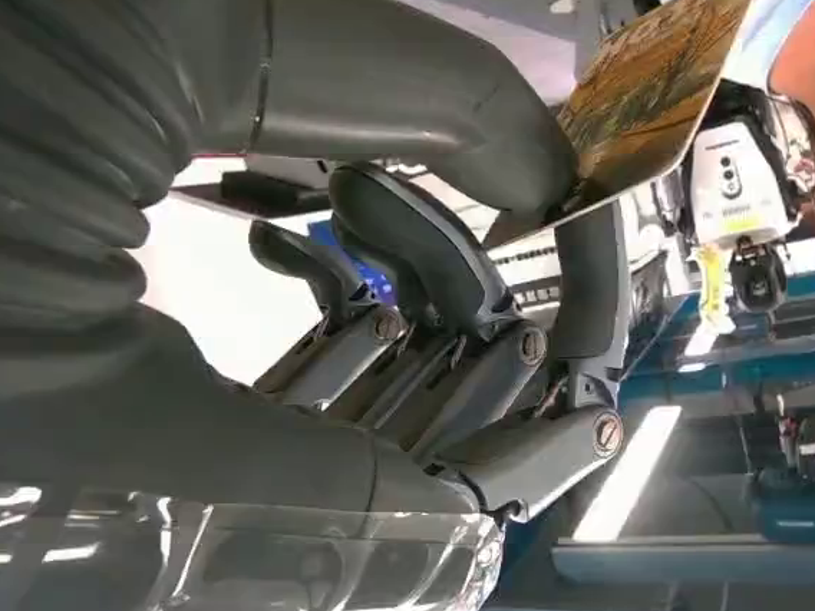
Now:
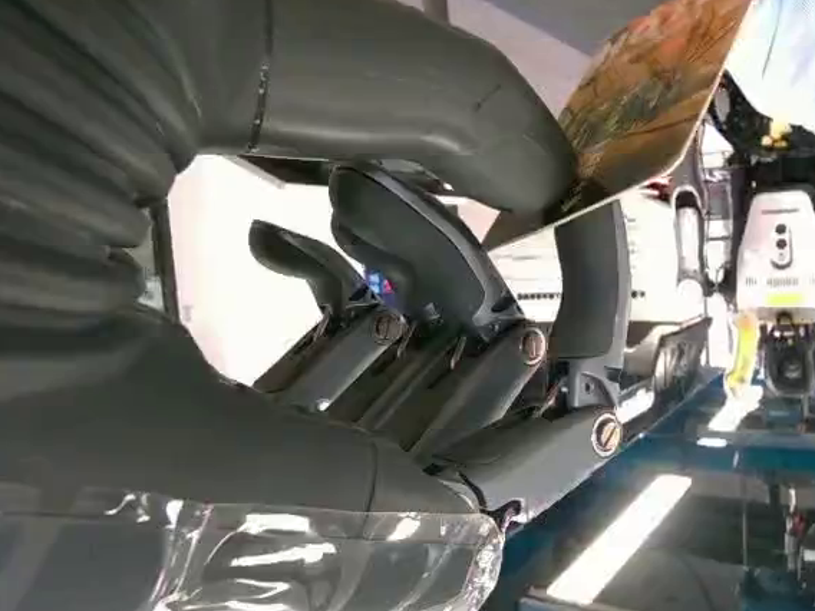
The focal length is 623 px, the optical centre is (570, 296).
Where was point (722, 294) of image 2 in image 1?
[682, 232]
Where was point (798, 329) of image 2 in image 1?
[758, 249]
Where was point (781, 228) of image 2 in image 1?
[725, 161]
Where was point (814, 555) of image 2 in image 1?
[808, 449]
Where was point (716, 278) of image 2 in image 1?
[674, 218]
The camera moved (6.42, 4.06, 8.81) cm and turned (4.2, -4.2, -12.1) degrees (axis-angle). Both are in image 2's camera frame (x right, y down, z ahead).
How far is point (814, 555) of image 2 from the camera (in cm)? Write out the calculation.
In image 1: (808, 449)
Lens distortion: small
With the camera's turn undone = (808, 449) rotated by (-4.2, 4.2, 12.1) degrees = (823, 558)
Shift in x = 823 - 814 = 9 px, too small to triangulate
Depth by eye: about 180.5 cm
